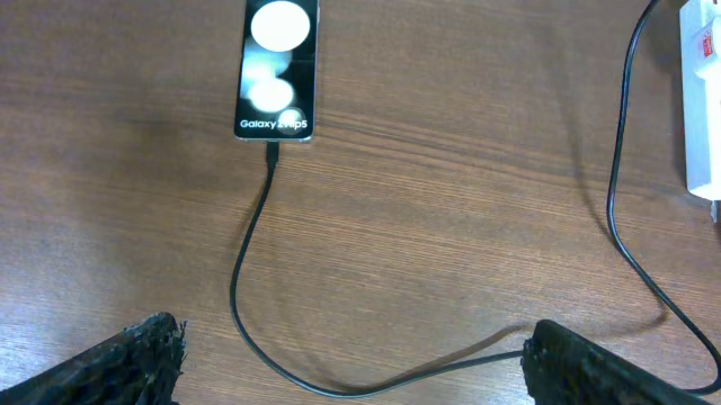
### With depth held fixed, what translation aligns the gripper with the phone near x=276, y=82? Roughly is fine.
Left 8 cm, then up 3 cm

### How much farther forward along the approach axis is the phone near x=276, y=82 than the fingertips? Roughly is fine.
Around 28 cm

